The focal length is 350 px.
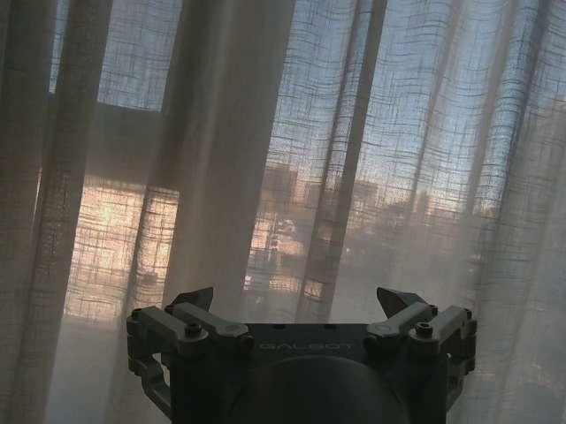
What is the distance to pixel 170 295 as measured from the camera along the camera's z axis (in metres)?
0.620

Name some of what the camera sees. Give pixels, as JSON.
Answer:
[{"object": "curtains", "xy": [229, 158]}]
